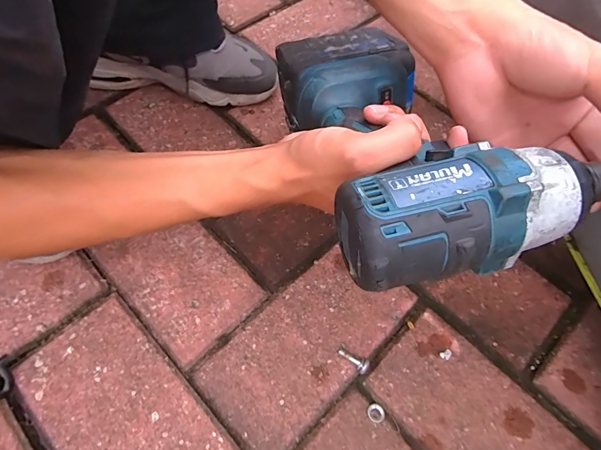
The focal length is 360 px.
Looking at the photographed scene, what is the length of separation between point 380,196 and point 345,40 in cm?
23.9

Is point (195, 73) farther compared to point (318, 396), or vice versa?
point (195, 73)

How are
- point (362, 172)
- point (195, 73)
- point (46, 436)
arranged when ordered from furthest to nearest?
point (195, 73) → point (46, 436) → point (362, 172)

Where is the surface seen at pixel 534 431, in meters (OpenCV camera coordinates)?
(0.215, 0.190, 0.333)

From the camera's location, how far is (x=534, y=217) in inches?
6.78

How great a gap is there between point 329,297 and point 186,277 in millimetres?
153

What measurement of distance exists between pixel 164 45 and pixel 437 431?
0.494 m

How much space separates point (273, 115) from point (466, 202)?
0.367m

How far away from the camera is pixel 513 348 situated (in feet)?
1.189

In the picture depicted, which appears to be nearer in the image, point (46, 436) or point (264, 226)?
point (46, 436)

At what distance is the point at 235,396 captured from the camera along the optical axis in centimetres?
33.7

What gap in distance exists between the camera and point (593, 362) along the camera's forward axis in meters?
0.358

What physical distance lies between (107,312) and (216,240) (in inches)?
5.06

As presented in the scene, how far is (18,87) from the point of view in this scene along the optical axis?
0.576 feet

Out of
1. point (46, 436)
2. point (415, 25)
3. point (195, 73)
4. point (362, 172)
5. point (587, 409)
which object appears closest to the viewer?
point (362, 172)

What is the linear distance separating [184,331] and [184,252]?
85mm

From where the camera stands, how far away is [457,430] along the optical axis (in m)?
0.332

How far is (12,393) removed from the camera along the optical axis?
324 millimetres

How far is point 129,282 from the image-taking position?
379 millimetres

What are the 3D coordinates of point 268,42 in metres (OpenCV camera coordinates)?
(-0.048, -0.280, 0.556)

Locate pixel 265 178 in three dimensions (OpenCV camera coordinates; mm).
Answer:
(-23, -30, 236)

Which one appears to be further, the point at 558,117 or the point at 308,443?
the point at 308,443

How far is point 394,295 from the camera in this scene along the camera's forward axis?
38.7 centimetres
